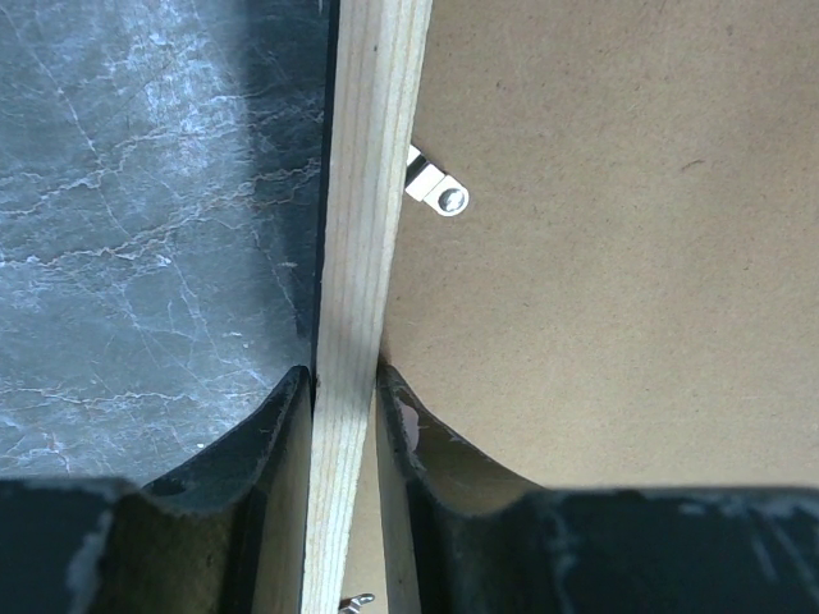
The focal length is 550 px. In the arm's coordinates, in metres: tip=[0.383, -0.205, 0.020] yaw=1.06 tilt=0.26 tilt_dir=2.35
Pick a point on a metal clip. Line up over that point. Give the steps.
Metal clip: pixel (433, 186)
Going straight down, the gripper lands at: (341, 377)
Gap right in the picture ≈ 0.022 m
Gap up in the picture ≈ 0.053 m
Picture right, in the arm's axes = (cos(yaw), sin(yaw)) = (cos(1.06), sin(1.06)) = (0.489, 0.872)
Picture up, in the arm's axes = (-sin(yaw), cos(yaw)) = (-0.872, 0.489)
Move = gap right × picture right + gap up × picture up = 0.022 × (0.489, 0.872) + 0.053 × (-0.872, 0.489) = (-0.035, 0.045) m
Target = tip + move = (0.383, -0.205) + (-0.035, 0.045) = (0.348, -0.160) m
Length of the move = √((-0.035)² + 0.045²) = 0.057 m
Already lined up (within 0.02 m)? 0.057 ≥ 0.02, so no
